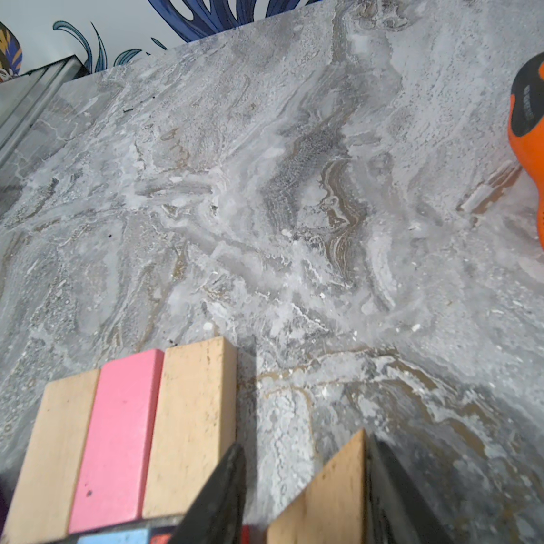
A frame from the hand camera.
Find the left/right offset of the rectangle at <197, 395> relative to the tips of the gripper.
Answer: Left by 4.4 cm
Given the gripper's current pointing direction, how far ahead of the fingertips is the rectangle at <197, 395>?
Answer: 3.0 cm
